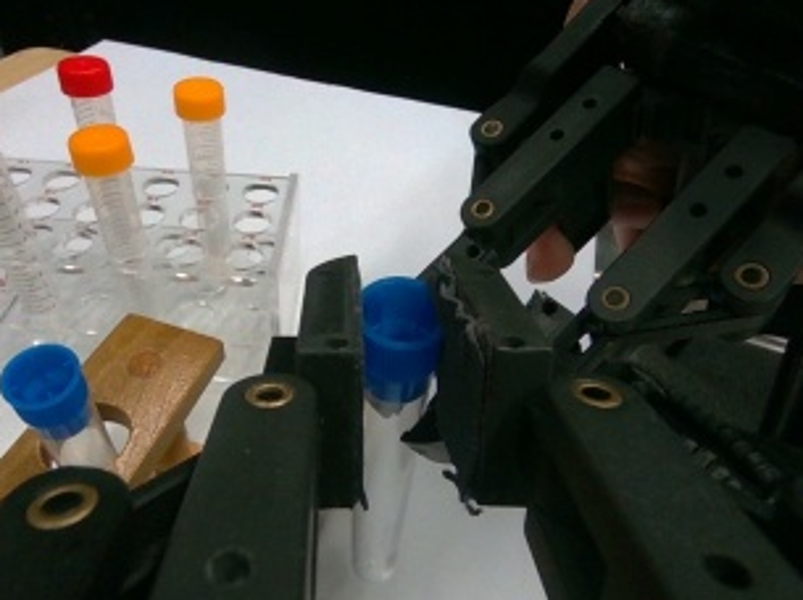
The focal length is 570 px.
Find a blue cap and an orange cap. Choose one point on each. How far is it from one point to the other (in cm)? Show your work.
Blue cap: pixel (401, 314), depth ~ 11.1 cm
Orange cap: pixel (101, 153), depth ~ 19.9 cm
Difference across the image ~ 10.9 cm
Depth difference = 19.9 - 11.1 = 8.8 cm
Straight-line distance = sqrt(difference across the image**2 + depth difference**2) = sqrt(10.9**2 + 8.8**2) = 14.0 cm
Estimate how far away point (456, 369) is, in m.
0.085
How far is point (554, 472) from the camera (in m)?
0.068
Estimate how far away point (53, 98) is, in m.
0.494
